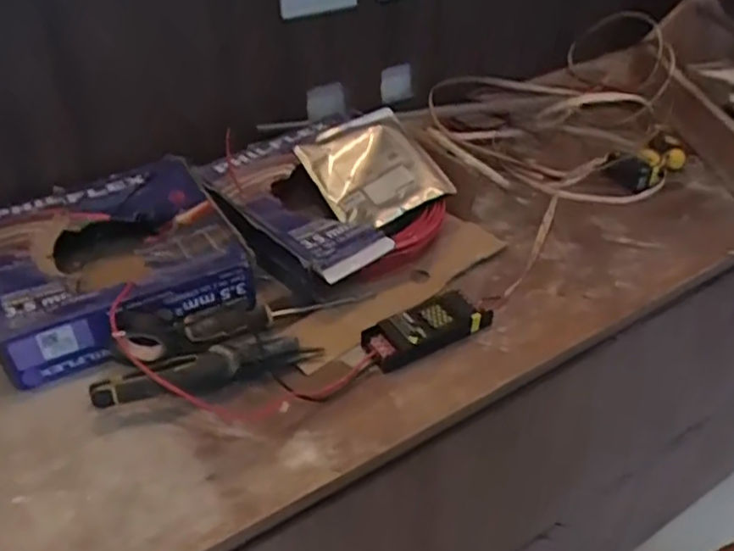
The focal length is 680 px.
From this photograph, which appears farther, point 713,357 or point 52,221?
point 713,357

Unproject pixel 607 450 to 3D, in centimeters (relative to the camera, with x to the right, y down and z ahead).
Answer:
(34.5, 25.1, 97.7)

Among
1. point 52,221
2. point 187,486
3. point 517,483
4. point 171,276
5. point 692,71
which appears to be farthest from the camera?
point 692,71

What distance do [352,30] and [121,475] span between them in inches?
27.42

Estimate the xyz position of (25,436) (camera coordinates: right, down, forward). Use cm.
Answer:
(-32.4, 15.2, 64.6)

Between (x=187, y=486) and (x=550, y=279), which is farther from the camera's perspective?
(x=550, y=279)

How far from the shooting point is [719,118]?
0.907 m

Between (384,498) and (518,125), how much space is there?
0.654 metres

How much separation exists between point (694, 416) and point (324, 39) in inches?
32.75

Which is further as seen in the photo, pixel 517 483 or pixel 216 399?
pixel 517 483

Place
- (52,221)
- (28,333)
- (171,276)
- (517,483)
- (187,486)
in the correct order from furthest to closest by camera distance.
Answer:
(517,483) > (52,221) > (171,276) > (28,333) > (187,486)

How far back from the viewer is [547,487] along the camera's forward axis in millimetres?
950

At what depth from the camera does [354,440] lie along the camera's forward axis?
63.3cm

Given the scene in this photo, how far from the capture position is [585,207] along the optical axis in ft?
3.054

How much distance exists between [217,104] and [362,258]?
1.357 feet

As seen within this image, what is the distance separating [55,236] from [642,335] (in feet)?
2.339

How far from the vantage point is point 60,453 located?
2.063 feet

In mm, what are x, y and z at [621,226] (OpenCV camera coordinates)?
(337, -65, 902)

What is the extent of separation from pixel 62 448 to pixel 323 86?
63.3 cm

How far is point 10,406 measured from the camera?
0.674m

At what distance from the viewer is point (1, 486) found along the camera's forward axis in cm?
60.5

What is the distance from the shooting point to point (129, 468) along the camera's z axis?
61.8 cm

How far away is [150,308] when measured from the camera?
0.710 meters
